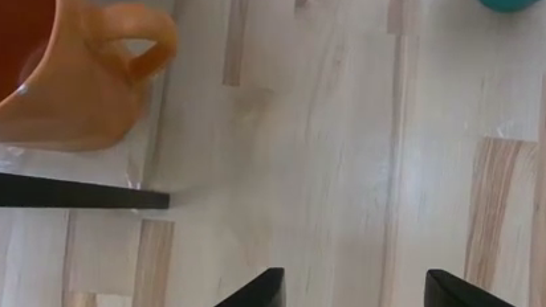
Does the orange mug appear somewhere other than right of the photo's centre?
Yes.
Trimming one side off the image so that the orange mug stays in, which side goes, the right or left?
Right.
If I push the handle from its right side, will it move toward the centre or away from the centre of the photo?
Away from the centre.
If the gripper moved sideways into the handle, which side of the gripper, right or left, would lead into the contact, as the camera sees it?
Left.
